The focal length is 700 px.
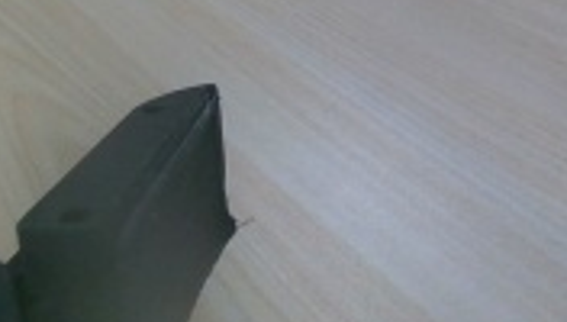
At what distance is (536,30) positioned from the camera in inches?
7.47

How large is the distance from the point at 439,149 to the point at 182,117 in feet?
0.343

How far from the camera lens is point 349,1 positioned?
0.229m

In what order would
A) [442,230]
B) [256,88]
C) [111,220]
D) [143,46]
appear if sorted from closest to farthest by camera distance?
[111,220] → [442,230] → [256,88] → [143,46]

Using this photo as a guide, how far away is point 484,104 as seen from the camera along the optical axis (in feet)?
0.602

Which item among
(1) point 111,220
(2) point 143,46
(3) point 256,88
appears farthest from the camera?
(2) point 143,46

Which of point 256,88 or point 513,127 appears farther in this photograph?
point 256,88

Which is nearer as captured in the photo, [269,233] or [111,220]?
[111,220]

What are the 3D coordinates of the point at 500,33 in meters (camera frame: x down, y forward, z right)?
(-0.037, 0.195, 0.063)

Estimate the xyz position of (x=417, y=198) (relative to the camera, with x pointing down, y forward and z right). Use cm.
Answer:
(0.9, 17.7, 3.4)

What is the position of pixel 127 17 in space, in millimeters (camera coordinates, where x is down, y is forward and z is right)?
(-55, 273, -58)

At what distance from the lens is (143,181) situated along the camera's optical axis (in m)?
0.078

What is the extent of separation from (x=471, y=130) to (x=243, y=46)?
89 mm

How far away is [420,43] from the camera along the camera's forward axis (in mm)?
205

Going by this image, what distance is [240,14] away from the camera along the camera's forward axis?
247mm

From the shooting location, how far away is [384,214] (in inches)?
7.01

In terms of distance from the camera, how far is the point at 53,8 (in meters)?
0.297

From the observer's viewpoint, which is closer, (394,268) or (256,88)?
(394,268)

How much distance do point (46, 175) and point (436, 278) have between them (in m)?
0.135

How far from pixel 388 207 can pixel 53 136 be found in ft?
0.412

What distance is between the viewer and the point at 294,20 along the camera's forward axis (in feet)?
0.767

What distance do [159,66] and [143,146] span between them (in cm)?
16.8

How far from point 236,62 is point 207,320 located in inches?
3.44
